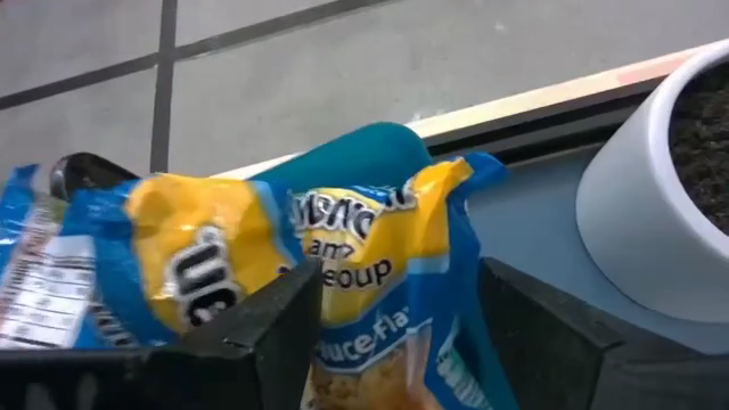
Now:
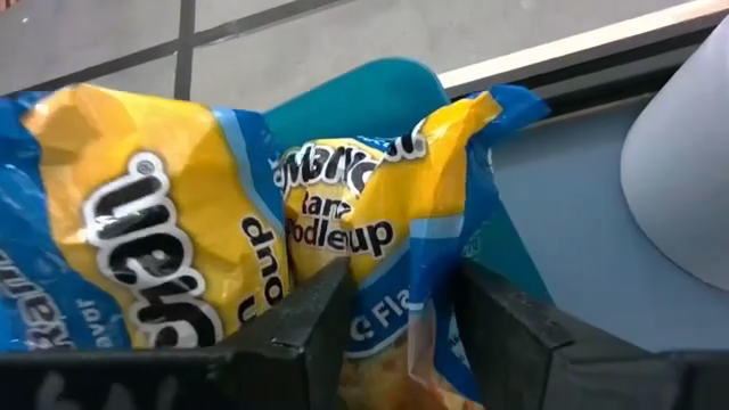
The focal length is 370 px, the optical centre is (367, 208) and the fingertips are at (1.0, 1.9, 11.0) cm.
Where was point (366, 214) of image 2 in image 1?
[371, 255]
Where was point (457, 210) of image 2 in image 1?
[443, 250]
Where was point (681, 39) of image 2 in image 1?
[613, 103]
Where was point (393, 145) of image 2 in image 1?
[388, 198]
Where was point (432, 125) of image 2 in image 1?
[419, 183]
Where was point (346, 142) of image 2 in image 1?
[345, 194]
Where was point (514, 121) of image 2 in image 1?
[483, 179]
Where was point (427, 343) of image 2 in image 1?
[420, 361]
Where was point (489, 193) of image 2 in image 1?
[467, 235]
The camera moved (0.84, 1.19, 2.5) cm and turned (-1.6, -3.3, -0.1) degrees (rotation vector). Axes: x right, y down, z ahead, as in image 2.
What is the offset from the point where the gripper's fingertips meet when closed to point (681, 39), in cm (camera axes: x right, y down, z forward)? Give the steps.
Same point in image 1: (613, 103)
Lens distortion: small
Without the rotation = (613, 103) rotated by (1.6, 3.3, 0.1) degrees = (648, 88)
Disparity in y = 88 − 39 = 49 px
Pixels from centre = 88 − 208 = -120 px
Depth = (focal length × move down − pixels from centre × move ahead) / disparity = (370 × 1.19 − (-120) × 2.5) / 49 = (440.3 − (-300)) / 49 = 740.3 / 49 = 15.1 cm
Right of the camera ≈ 13.0 cm
Down from the camera ≈ -7.0 cm
Offset = (right, down, depth) − fingertips = (13.0, -7.0, 15.1) − (1.0, 1.9, 11.0) = (12.0, -8.9, 4.1) cm
Would closing now pinch that exact spot? no
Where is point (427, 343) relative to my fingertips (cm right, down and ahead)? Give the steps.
Same point in image 1: (420, 361)
Lens distortion: small
Without the rotation = (420, 361) rotated by (1.6, 3.3, 0.1) degrees = (441, 351)
Disparity in x = 441 − 427 = 14 px
Pixels from centre = 441 − 367 = 74 px
Depth = (focal length × move right − pixels from centre × move ahead) / disparity = (370 × 0.84 − 74 × 2.5) / 14 = (310.8 − 185) / 14 = 125.8 / 14 = 9.0 cm
Right of the camera = (x − centre x) × depth / focal length = (427 − 367) × 9.0 / 370 = 1.5 cm
Down from the camera = (y − centre y) × depth / focal length = (343 − 208) × 9.0 / 370 = 3.3 cm
Offset = (right, down, depth) − fingertips = (1.5, 3.3, 9.0) − (1.0, 1.9, 11.0) = (0.5, 1.4, -2.0) cm
Would closing now pinch that exact spot? yes
